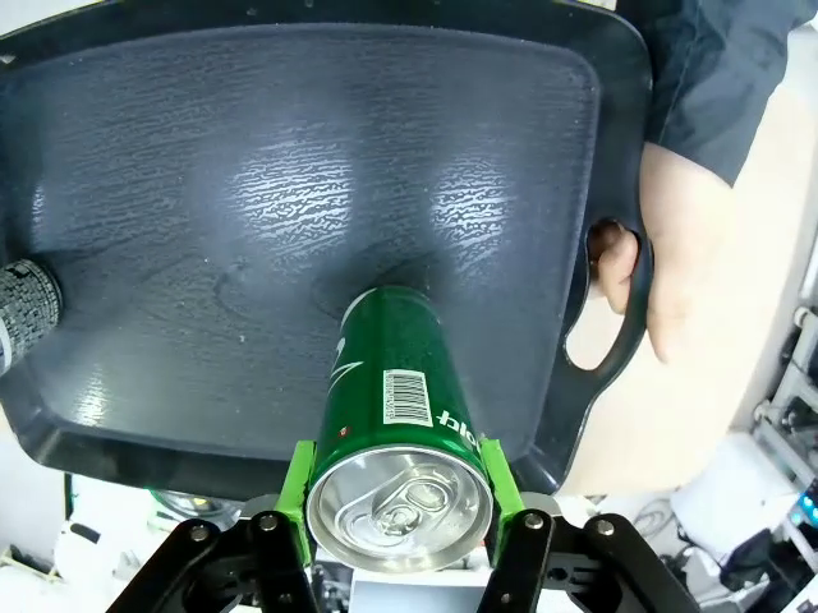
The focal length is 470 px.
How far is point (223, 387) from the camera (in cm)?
28.2
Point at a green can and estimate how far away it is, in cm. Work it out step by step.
Position in the image: (390, 385)
Edge pixels: (322, 429), (470, 429)
Size in pixels = 470 - 322 = 148 px
Actual size ≈ 3.9 cm
Depth = focal length * actual size / size in pixels = 470 * 3.9 / 148 = 12.4 cm
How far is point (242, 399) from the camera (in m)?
0.28
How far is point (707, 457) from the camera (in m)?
0.60
